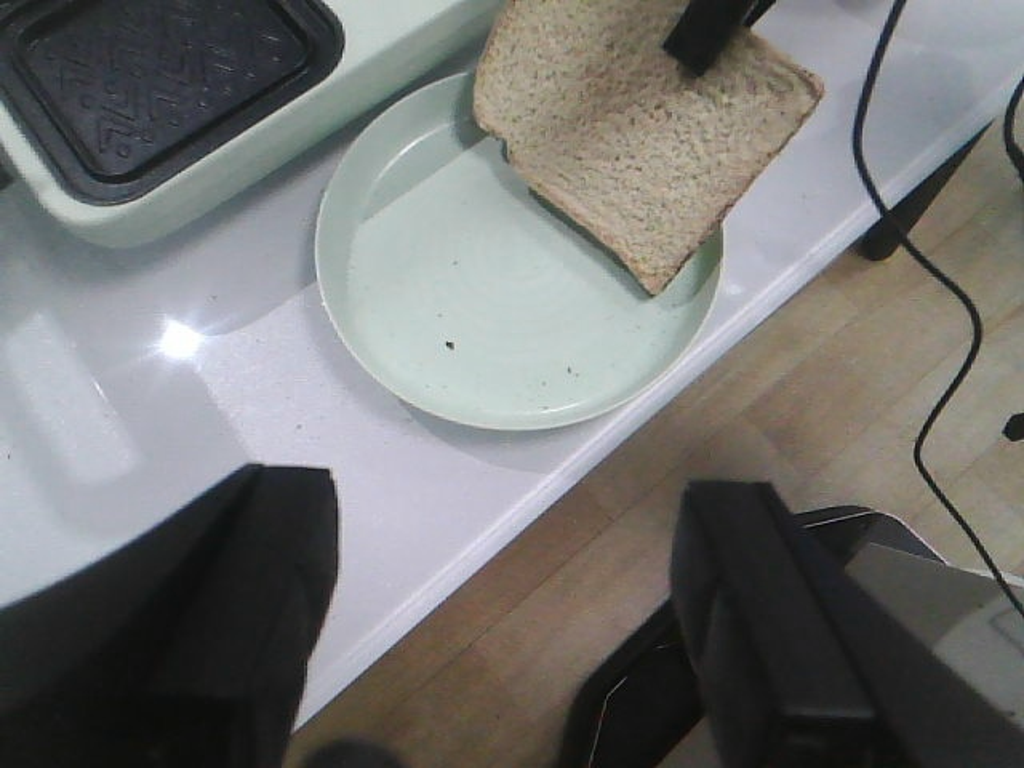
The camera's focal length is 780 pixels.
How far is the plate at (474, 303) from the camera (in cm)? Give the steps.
Real size ≈ 17.6 cm
Edges: (337, 172), (657, 379)
Size in pixels = √((657 − 337)² + (379 − 172)²) = 381 px
Distance = focal length × real size ÷ size in pixels = 780 × 17.6 ÷ 381 = 36.0 cm
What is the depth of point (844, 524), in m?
0.979
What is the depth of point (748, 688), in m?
0.079
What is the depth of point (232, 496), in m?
0.100
